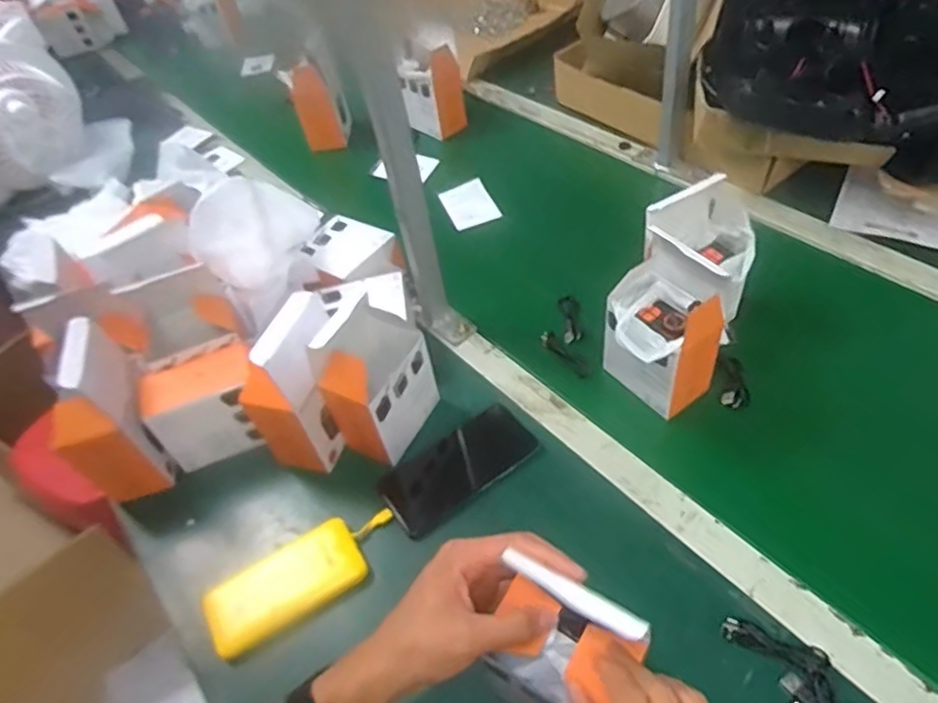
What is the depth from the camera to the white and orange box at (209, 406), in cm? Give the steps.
Opposite edges: (140, 411), (248, 370)
True size across the view: about 12.2 cm
Size in pixels = sqrt((248 - 140)^2 + (411 - 370)^2) = 116 px
Focal length: about 630 px
Depth = focal length * true size / size in pixels = 630 * 12.2 / 116 = 66.3 cm
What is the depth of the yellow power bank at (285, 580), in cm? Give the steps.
Opposite edges: (209, 634), (358, 543)
True size across the view: about 16.0 cm
Size in pixels = sqrt((358 - 209)^2 + (634 - 543)^2) = 175 px
Depth = focal length * true size / size in pixels = 630 * 16.0 / 175 = 57.6 cm
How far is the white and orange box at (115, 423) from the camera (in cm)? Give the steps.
Opposite edges: (70, 318), (137, 499)
True size across the view: about 19.4 cm
Size in pixels = sqrt((137 - 70)^2 + (499 - 318)^2) = 193 px
Depth = focal length * true size / size in pixels = 630 * 19.4 / 193 = 63.3 cm
